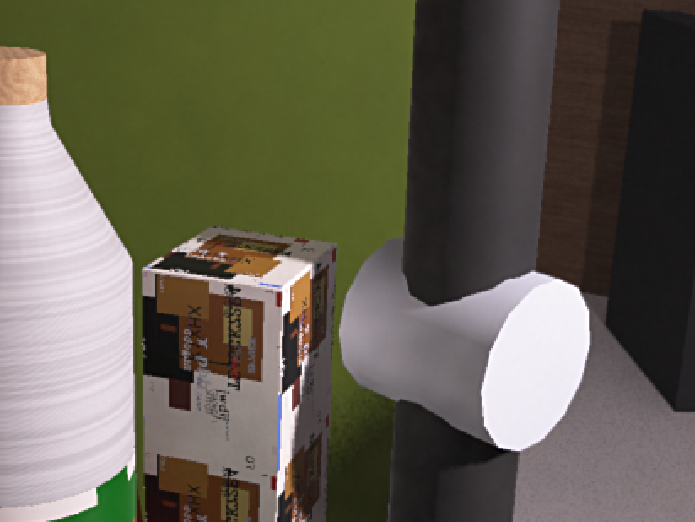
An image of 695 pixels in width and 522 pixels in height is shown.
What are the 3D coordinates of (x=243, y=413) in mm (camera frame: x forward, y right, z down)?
(540, -48, 70)

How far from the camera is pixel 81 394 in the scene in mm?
427

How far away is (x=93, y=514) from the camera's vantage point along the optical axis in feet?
1.46

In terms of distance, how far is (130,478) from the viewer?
467 mm

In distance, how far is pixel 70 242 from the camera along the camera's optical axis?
1.371 feet

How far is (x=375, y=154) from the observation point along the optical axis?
0.80 meters

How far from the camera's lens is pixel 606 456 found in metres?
2.49

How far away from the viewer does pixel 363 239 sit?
2.676 feet

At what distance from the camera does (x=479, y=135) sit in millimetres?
495

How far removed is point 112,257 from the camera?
434 mm

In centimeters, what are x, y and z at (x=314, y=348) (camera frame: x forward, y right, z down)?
(57.3, -1.6, 4.3)
